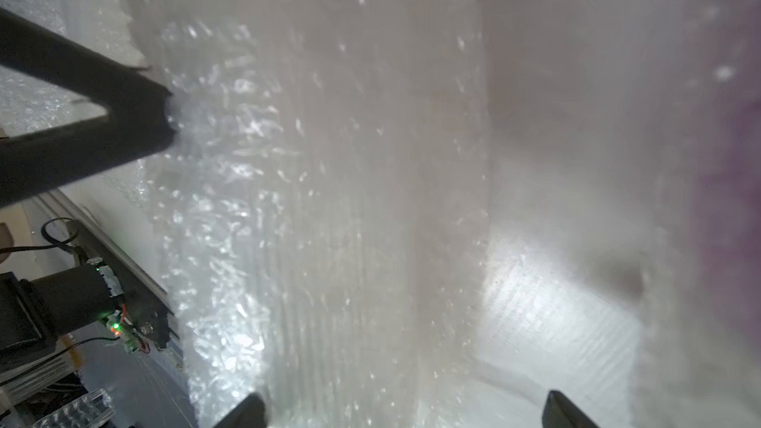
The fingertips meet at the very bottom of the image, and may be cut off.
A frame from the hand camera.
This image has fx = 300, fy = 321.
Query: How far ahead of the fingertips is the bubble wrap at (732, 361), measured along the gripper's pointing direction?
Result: 14 millimeters
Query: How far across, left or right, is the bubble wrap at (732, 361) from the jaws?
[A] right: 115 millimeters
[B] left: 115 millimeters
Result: A
